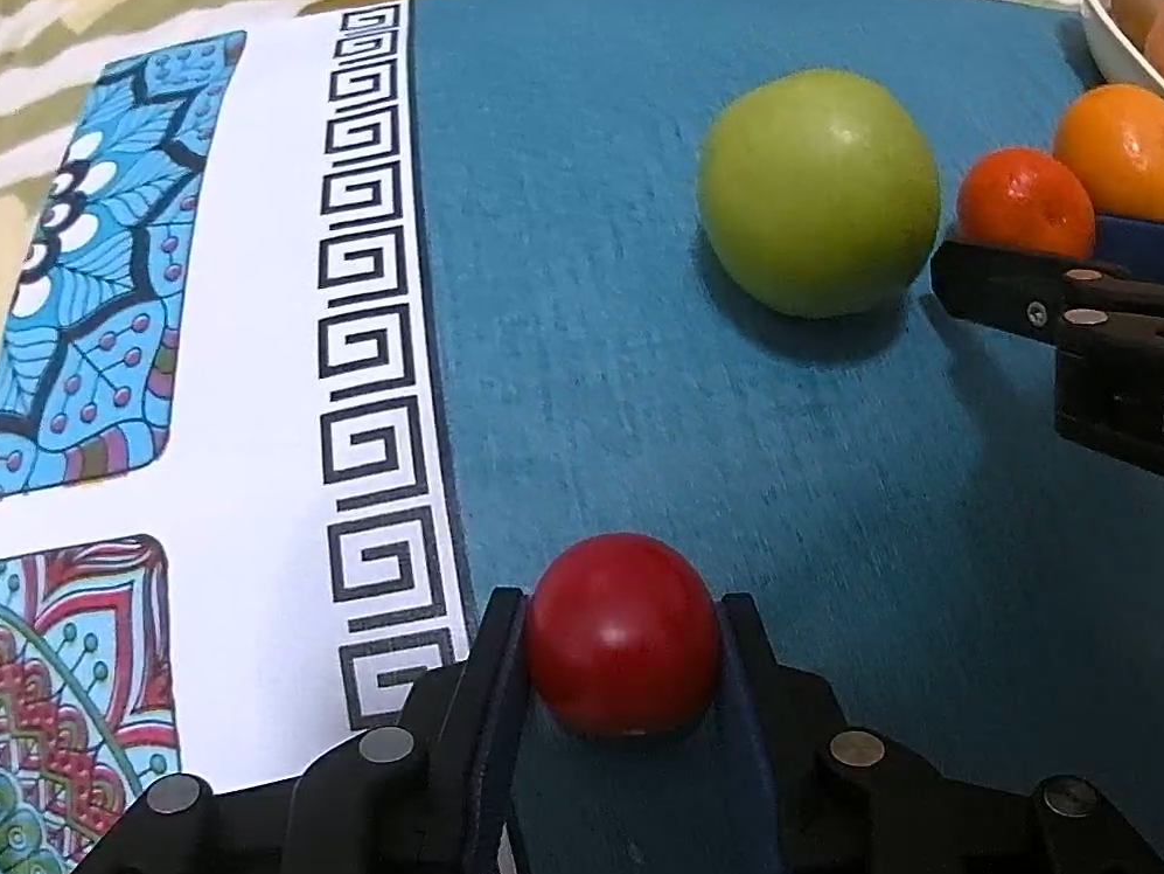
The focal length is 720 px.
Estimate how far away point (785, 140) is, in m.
0.126
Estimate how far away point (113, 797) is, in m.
0.103
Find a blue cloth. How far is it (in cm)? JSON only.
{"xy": [1001, 597], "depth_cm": 13.4}
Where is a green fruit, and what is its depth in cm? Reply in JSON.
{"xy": [819, 180], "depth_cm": 12.5}
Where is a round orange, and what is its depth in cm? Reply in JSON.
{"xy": [1137, 153], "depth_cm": 14.9}
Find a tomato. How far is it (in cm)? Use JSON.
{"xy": [618, 623], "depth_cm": 9.8}
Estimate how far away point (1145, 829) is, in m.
0.110
